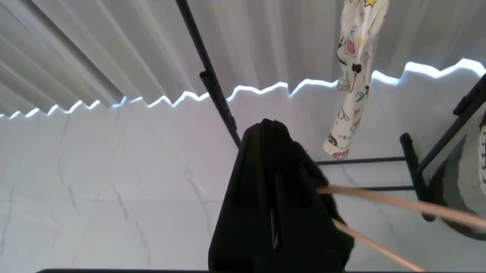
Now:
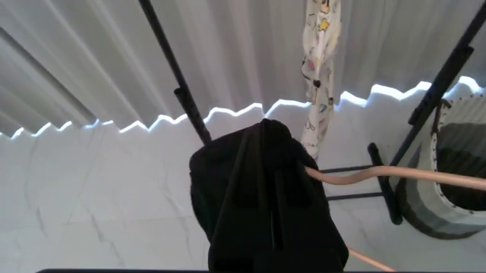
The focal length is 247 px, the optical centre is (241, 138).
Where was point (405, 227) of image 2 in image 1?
[439, 224]
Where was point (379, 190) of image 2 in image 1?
[410, 184]
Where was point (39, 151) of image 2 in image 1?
[71, 128]
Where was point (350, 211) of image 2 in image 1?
[377, 204]
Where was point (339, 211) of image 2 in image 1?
[364, 203]
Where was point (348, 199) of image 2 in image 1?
[375, 191]
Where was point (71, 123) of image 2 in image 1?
[99, 102]
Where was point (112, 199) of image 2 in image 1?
[137, 177]
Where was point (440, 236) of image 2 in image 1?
[479, 237]
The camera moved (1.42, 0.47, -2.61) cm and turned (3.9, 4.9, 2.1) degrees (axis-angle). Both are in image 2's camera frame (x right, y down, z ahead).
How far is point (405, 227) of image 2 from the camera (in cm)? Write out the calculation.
In image 1: (439, 224)
Lens distortion: small
With the camera's turn undone = (439, 224) rotated by (-3.9, -4.9, -2.1) degrees = (414, 231)
Shift in x = 414 - 405 = 9 px, too small to triangulate
Depth ≈ 101.4 cm
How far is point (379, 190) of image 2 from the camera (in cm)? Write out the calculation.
In image 1: (410, 184)
Lens distortion: small
With the camera's turn undone = (410, 184) rotated by (-3.9, -4.9, -2.1) degrees = (384, 193)
Shift in x = 384 - 379 = 5 px, too small to triangulate
Depth ≈ 111.4 cm
